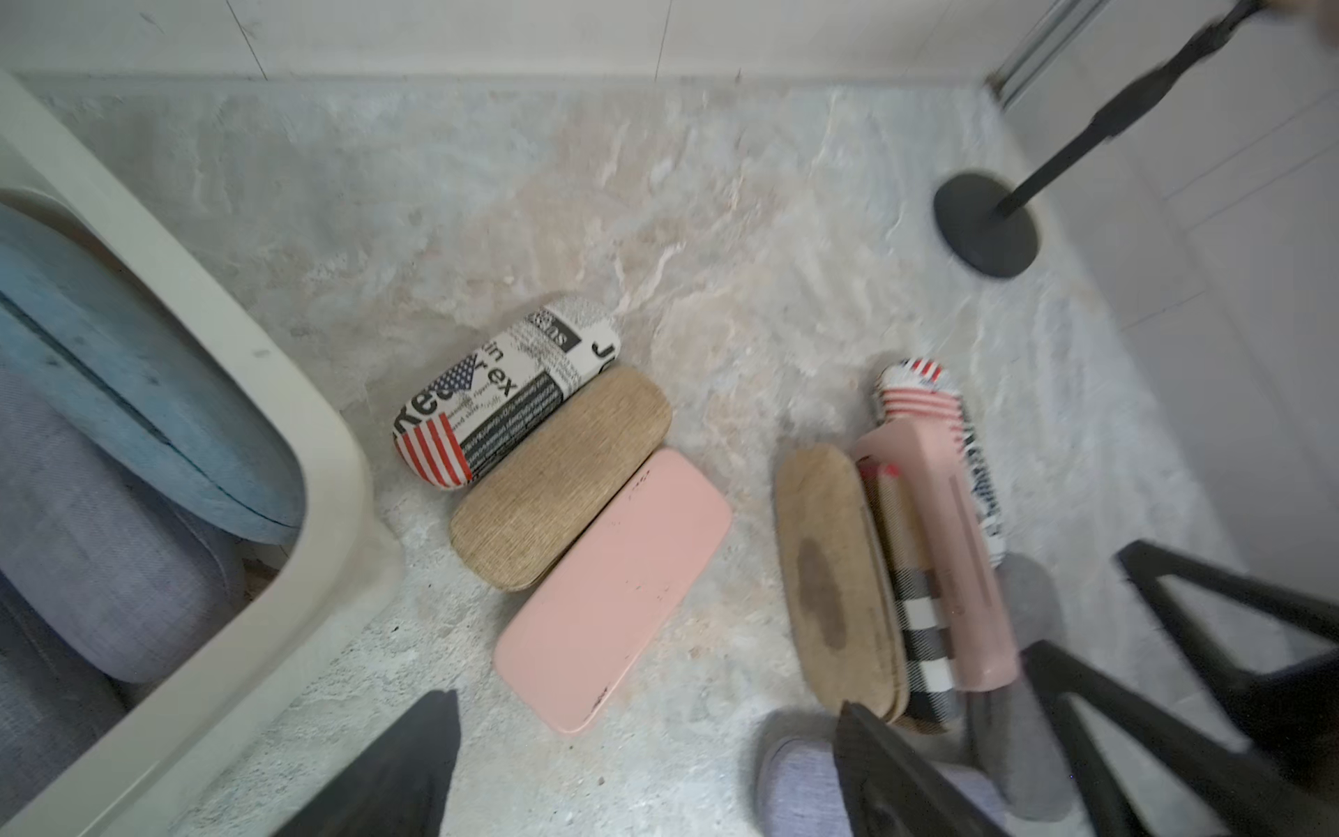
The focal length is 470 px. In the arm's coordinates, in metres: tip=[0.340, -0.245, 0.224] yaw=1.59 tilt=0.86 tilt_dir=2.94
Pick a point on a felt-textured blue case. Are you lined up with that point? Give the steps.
Felt-textured blue case: at (144, 406)
Going straight down, the gripper lands at: (570, 655)
Gap right in the image: about -0.156 m
Gap up in the image: about 0.079 m
Image right, in the arm's axes = (cos(yaw), sin(yaw)) = (cos(1.59), sin(1.59)) = (-0.019, 1.000)
Image up, in the arm's axes = (-sin(yaw), cos(yaw)) = (-1.000, -0.019)
Move = gap right * image right + gap up * image up = -0.156 * (-0.019, 1.000) + 0.079 * (-1.000, -0.019) = (-0.076, -0.158) m
New position = tip + move = (0.340, -0.245) + (-0.076, -0.158) = (0.264, -0.403) m
Distance to move = sqrt((-0.076)^2 + (-0.158)^2) = 0.175 m
Lined up (within 0.02 m)? 0.175 >= 0.02, so no
